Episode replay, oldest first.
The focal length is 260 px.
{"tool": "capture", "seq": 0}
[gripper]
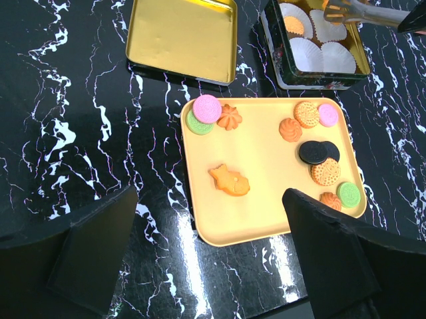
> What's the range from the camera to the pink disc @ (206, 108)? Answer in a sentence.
It's roughly 38.9cm from the lens.
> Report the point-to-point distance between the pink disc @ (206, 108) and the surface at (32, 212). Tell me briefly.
Roughly 26.3cm in a straight line.
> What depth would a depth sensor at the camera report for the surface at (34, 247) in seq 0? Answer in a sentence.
It's roughly 6.1cm from the lens.
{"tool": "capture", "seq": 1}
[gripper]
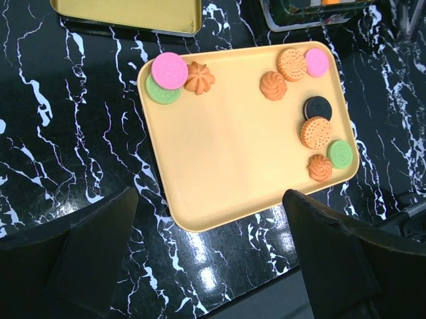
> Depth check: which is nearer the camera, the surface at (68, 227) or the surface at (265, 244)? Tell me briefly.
The surface at (68, 227), it seems.
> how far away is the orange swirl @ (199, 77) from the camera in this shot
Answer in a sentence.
It's about 33.1cm away.
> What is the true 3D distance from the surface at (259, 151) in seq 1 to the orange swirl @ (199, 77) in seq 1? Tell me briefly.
12.7cm
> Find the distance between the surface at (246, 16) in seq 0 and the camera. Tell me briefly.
48.7cm.
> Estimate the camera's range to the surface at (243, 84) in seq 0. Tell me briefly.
About 44.5cm from the camera.
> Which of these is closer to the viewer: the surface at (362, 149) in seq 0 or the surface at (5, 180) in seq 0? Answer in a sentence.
The surface at (5, 180) in seq 0 is in front.
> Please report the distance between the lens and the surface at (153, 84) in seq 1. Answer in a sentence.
It's about 31.4cm away.
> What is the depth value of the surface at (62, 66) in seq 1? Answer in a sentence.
Its depth is about 29.4cm.
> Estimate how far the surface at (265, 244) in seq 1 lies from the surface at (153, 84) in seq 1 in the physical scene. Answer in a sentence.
They're about 25.8cm apart.
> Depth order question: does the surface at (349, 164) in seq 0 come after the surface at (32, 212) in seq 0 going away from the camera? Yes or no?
Yes
